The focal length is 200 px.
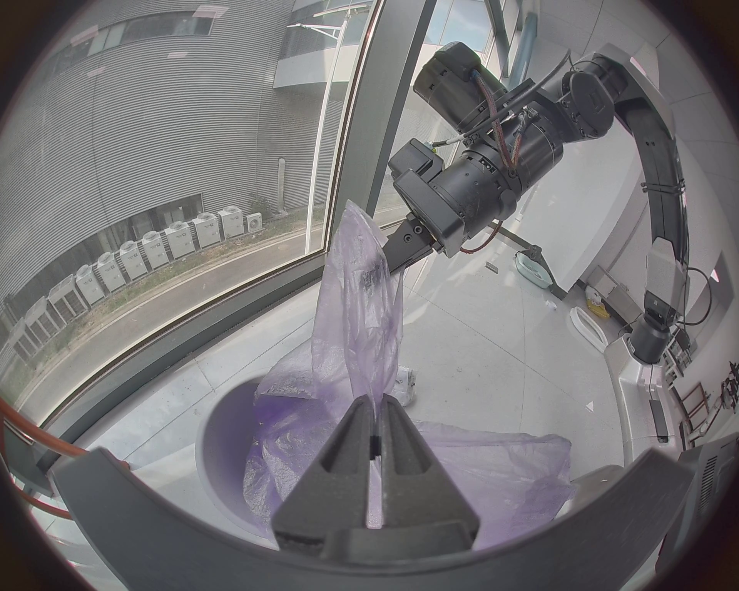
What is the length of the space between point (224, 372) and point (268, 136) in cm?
61.7

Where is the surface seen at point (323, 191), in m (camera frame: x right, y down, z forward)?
(-0.164, -0.376, 0.660)

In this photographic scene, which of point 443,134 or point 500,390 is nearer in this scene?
point 500,390

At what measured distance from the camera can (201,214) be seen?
0.365 metres

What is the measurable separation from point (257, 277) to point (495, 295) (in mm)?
1195

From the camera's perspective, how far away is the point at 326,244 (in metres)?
0.826

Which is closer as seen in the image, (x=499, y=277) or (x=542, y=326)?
(x=542, y=326)

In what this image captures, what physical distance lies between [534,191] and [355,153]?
265.6 cm

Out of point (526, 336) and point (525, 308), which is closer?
point (526, 336)

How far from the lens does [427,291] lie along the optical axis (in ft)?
2.954

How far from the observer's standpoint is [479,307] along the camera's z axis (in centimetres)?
91.8

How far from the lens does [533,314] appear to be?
1.036m

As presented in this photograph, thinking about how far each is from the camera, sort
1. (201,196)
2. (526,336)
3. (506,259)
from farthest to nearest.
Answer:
1. (506,259)
2. (526,336)
3. (201,196)

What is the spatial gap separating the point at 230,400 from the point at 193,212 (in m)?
0.415

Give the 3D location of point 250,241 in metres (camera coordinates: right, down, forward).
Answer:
(-0.354, -0.160, 0.531)

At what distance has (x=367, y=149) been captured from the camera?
534 mm

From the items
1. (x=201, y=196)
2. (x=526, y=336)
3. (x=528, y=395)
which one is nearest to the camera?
(x=201, y=196)

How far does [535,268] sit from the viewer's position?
5.507 ft

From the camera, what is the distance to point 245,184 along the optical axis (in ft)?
1.378

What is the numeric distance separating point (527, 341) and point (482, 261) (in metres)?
0.761

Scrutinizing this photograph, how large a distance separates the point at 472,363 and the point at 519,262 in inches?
55.27

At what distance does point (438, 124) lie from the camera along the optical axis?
3.328 feet

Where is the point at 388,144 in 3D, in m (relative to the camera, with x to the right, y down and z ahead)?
(0.058, -0.466, 0.526)
